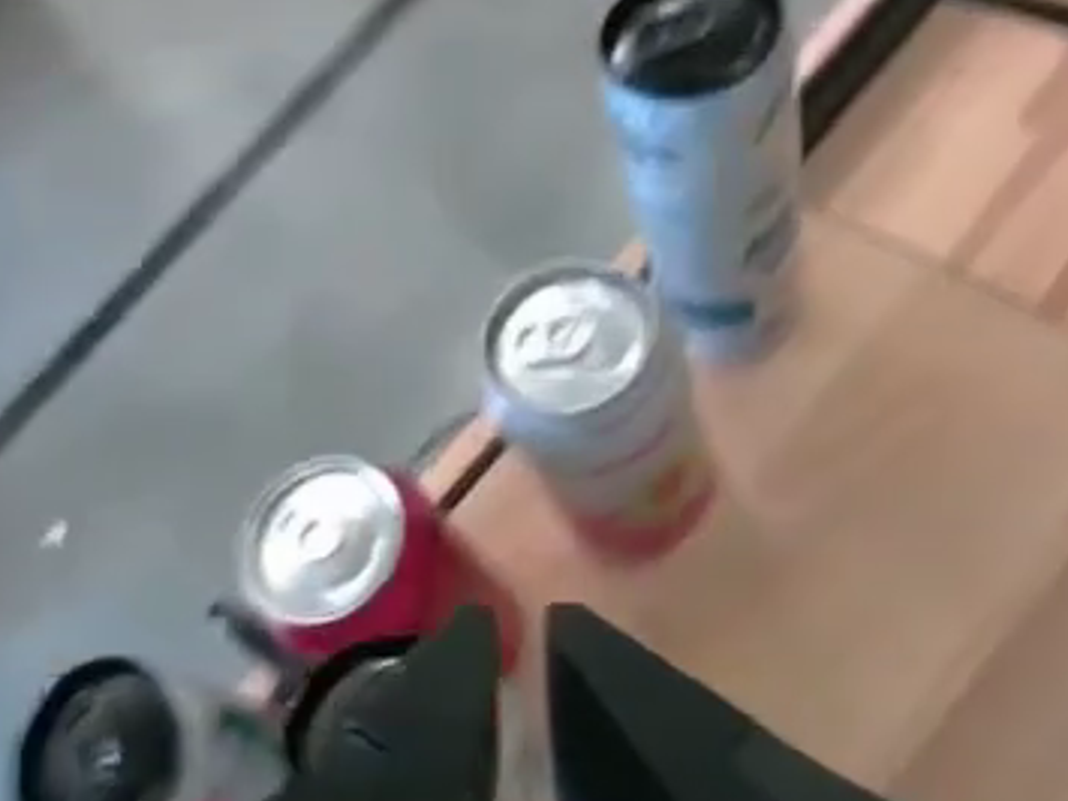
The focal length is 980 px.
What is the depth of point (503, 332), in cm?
30.3
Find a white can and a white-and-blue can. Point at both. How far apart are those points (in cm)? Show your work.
White can: pixel (588, 377), depth ≈ 28.4 cm
White-and-blue can: pixel (693, 40), depth ≈ 27.8 cm
Gap across the image ≈ 10.1 cm
Depth gap = 28.4 − 27.8 = 0.6 cm
Distance = √(gap across the image² + depth gap²) = √(10.1² + 0.6²) = 10.1 cm
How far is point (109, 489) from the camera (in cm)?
168.9
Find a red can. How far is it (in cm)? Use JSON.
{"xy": [359, 567], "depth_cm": 28.6}
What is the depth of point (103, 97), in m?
2.189
